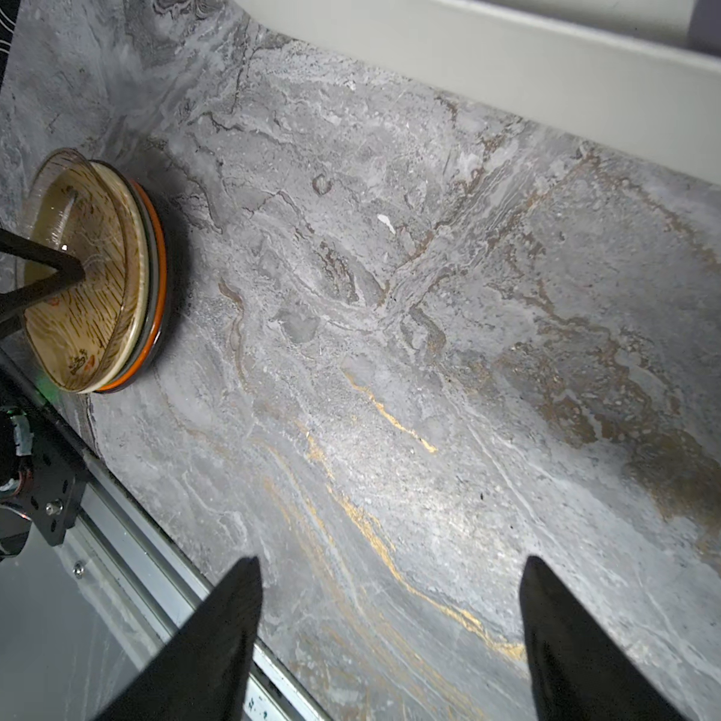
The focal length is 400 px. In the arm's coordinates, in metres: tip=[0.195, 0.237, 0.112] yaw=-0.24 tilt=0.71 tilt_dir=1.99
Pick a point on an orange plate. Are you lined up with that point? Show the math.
Orange plate: pixel (158, 268)
Going straight down, the gripper lands at: (488, 483)
Error right in the image: about -0.205 m
Error up in the image: about 0.114 m
Image right, in the arm's axes = (cos(yaw), sin(yaw)) = (cos(-0.24), sin(-0.24)) = (0.971, -0.238)
Image up, in the arm's axes = (-sin(yaw), cos(yaw)) = (0.238, 0.971)
Move = error right * image right + error up * image up = -0.205 * (0.971, -0.238) + 0.114 * (0.238, 0.971) = (-0.172, 0.159) m
Goal = tip + move = (0.195, 0.237) + (-0.172, 0.159) = (0.023, 0.396) m
Distance to move = sqrt((-0.172)^2 + 0.159^2) = 0.234 m
Lined up (within 0.02 m)? 0.234 >= 0.02, so no
